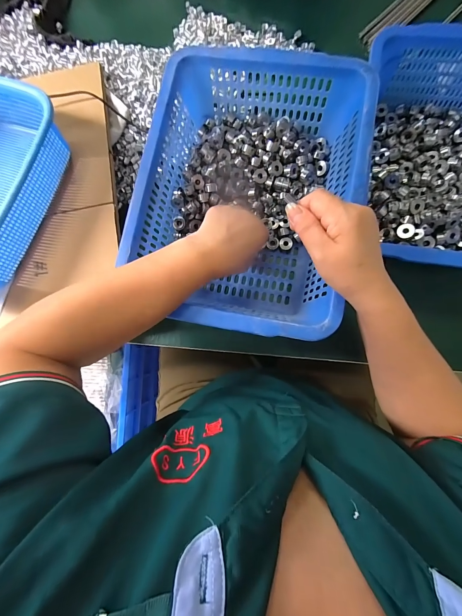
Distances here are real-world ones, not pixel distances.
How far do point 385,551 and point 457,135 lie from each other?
51.8 centimetres

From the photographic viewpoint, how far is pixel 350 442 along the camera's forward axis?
233 mm

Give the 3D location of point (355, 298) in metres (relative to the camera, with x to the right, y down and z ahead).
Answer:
(0.122, -0.009, 0.263)

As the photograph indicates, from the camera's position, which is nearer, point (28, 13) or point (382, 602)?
point (382, 602)

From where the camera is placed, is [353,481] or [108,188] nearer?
[353,481]

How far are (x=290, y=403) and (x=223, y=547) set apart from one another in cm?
14.9

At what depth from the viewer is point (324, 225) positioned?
252mm

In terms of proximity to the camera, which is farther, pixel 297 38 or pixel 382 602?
pixel 297 38

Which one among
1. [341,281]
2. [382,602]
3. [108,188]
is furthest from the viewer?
[108,188]

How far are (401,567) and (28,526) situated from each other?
20.5 centimetres

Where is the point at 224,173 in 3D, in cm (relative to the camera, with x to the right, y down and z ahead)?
(-1.0, -19.6, 39.3)

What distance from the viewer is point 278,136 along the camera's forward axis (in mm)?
388

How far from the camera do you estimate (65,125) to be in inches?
15.88

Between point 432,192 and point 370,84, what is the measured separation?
0.161 metres

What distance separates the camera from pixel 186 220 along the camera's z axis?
40.3 centimetres

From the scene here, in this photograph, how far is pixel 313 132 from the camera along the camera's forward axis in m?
0.418

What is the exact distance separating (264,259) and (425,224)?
221mm

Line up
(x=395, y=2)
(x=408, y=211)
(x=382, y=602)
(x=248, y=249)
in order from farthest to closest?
(x=395, y=2) → (x=408, y=211) → (x=248, y=249) → (x=382, y=602)

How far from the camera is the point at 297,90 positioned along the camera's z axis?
37.2 centimetres

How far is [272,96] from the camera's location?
38.6 cm

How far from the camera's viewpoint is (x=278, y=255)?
1.369 feet

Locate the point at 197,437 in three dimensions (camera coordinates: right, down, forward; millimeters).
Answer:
(-29, 112, 230)

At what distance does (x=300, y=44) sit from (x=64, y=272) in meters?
0.538
